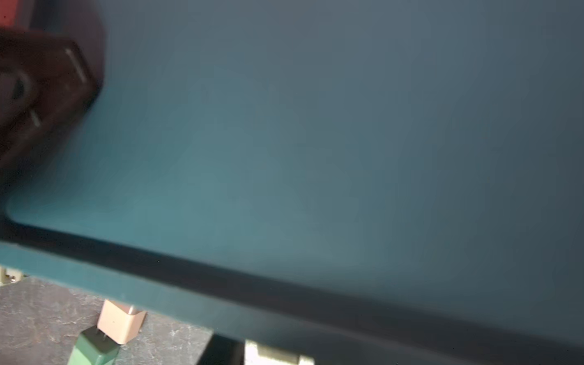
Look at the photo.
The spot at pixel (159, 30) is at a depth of 0.070m.
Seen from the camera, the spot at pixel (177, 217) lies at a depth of 0.068m.
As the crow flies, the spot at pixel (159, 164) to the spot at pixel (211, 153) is 0.015m.
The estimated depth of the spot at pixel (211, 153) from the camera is 0.063m.
